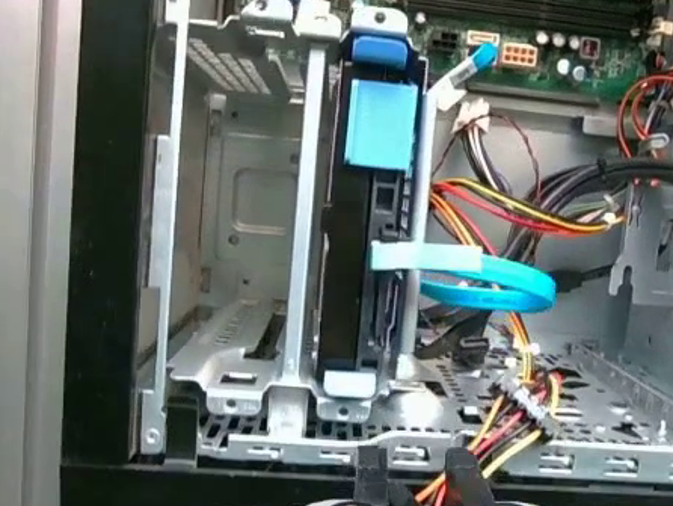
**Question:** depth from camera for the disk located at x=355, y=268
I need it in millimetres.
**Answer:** about 194mm

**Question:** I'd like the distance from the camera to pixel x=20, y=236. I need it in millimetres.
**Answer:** about 350mm

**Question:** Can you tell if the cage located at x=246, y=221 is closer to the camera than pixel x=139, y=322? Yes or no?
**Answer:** no

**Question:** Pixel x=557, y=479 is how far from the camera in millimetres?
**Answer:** about 186mm

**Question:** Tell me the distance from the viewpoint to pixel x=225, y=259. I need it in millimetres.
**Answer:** about 344mm

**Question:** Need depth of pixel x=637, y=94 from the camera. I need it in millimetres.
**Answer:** about 305mm

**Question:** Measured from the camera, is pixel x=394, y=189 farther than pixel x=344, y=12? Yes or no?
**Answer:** no

